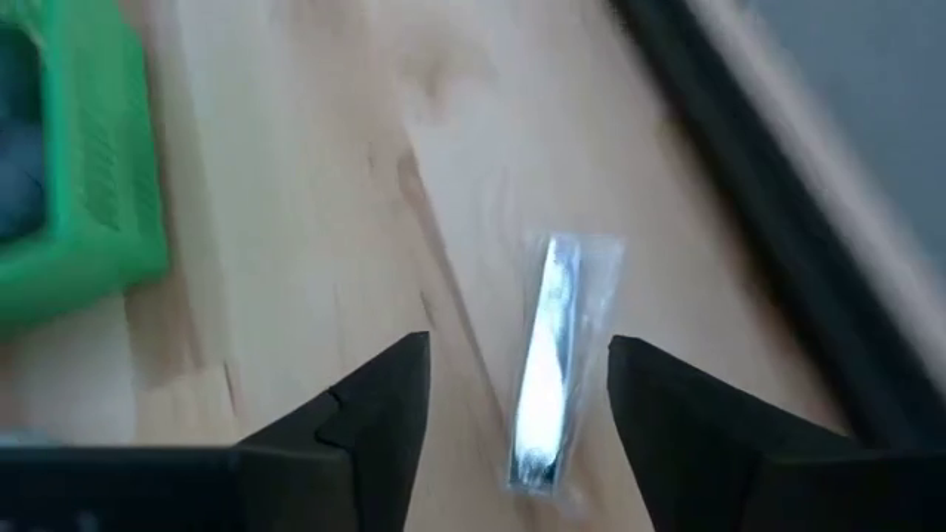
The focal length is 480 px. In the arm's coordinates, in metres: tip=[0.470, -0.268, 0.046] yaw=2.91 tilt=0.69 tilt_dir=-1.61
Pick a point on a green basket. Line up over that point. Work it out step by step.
Green basket: at (96, 250)
Where the gripper would land: (528, 370)
Error right in the picture: about -0.135 m
Error up in the picture: about 0.036 m
Picture right, in the arm's axes = (cos(yaw), sin(yaw)) = (cos(2.91), sin(2.91)) = (-0.973, 0.230)
Picture up, in the arm's axes = (-sin(yaw), cos(yaw)) = (-0.230, -0.973)
Move = error right * picture right + error up * picture up = -0.135 * (-0.973, 0.230) + 0.036 * (-0.230, -0.973) = (0.123, -0.066) m
New position = tip + move = (0.470, -0.268) + (0.123, -0.066) = (0.593, -0.334) m
Distance to move = sqrt(0.123^2 + (-0.066)^2) = 0.140 m
Lined up already (within 0.02 m)? 0.140 >= 0.02, so no
